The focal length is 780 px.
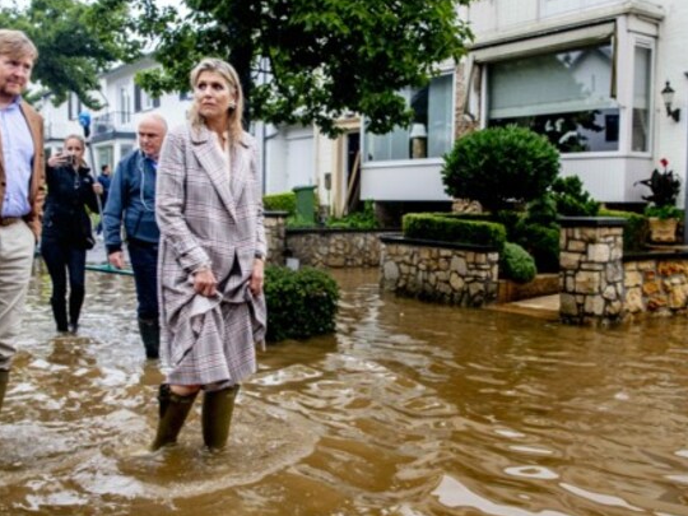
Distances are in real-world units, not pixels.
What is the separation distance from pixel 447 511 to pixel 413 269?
721 centimetres

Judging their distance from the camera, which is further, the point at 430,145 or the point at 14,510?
the point at 430,145

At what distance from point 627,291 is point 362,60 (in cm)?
368

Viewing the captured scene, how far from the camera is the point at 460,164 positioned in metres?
10.5

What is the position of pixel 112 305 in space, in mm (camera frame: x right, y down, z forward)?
(-2674, 547, 9226)

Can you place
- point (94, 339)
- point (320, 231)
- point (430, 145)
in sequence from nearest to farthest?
1. point (94, 339)
2. point (320, 231)
3. point (430, 145)

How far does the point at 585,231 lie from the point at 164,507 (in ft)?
19.2

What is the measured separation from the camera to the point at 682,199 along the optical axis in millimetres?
12840

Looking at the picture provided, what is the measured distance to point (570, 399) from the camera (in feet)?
16.4

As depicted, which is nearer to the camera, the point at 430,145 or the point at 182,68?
the point at 182,68

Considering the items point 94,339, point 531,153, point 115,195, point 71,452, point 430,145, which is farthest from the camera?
point 430,145

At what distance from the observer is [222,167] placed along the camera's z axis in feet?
11.8

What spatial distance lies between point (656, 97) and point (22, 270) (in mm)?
12027

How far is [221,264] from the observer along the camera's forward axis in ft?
11.6

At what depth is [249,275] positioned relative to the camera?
363cm

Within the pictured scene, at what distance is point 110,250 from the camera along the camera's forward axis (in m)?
5.99

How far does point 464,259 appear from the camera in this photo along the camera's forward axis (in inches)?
375

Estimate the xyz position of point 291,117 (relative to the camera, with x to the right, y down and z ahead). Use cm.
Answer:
(-62, -167, 938)

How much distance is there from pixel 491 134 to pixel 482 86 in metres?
5.94

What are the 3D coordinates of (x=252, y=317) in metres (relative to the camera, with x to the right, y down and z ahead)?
(-0.43, 0.28, 3.71)

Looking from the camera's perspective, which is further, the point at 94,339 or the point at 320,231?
the point at 320,231

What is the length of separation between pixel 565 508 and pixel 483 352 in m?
3.40

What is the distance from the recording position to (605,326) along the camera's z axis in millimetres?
7807
